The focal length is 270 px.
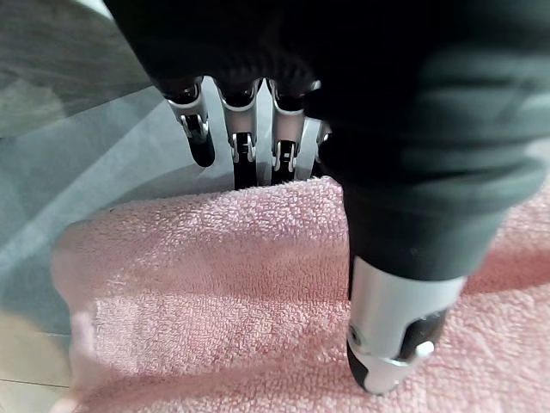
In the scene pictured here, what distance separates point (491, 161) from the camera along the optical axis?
4.9cm

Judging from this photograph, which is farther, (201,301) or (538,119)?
(201,301)

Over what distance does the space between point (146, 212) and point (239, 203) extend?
0.064 m

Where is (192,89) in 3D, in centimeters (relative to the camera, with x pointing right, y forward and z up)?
(-3.9, 12.2, 6.1)

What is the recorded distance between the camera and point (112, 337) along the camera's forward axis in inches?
6.72

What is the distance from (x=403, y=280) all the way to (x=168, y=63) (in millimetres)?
89

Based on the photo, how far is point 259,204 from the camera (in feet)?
0.494

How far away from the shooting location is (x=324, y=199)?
13.9 centimetres

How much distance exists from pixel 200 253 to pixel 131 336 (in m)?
0.069

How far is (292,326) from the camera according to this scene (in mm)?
141

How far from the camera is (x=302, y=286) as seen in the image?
0.145m

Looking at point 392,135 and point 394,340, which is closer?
point 392,135

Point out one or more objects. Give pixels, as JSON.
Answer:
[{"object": "pink towel", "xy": [214, 292]}]

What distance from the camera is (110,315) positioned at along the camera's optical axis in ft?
0.572

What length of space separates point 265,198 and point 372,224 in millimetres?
92

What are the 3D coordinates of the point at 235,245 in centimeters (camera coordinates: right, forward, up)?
(-2.6, 15.8, -1.4)

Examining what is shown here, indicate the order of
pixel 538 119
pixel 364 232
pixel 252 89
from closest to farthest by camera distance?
pixel 538 119 → pixel 364 232 → pixel 252 89

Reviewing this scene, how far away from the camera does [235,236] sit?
0.156 m
